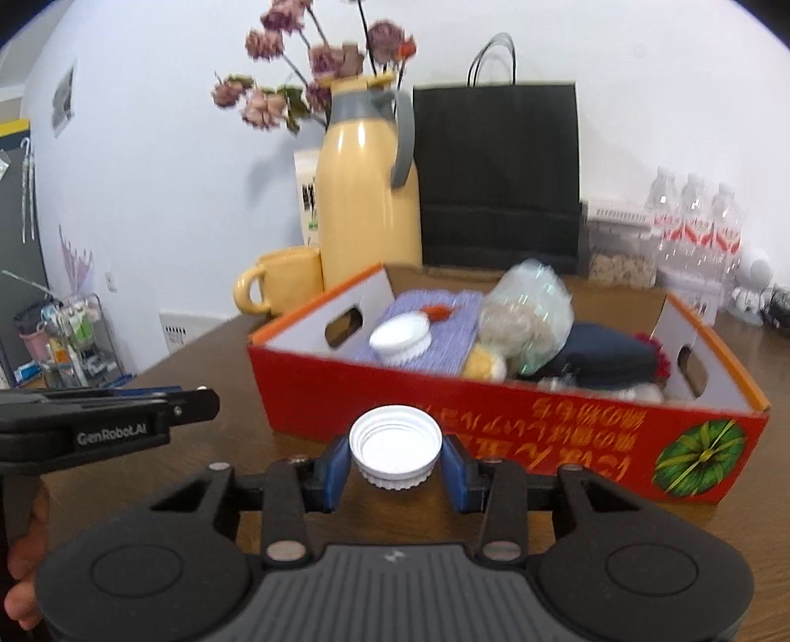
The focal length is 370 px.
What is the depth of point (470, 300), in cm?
30.1
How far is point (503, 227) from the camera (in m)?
0.496
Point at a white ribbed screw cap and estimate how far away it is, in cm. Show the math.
Pixel: (395, 453)
Opposite edges: (391, 405), (403, 489)
Size in pixels = √((403 − 391)² + (489 − 405)²) = 85 px
True size ≈ 3.4 cm
Depth = focal length × true size ÷ size in pixels = 370 × 3.4 ÷ 85 = 14.8 cm
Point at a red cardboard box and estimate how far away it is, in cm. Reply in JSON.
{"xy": [499, 421], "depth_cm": 17.9}
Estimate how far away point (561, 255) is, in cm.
47.5
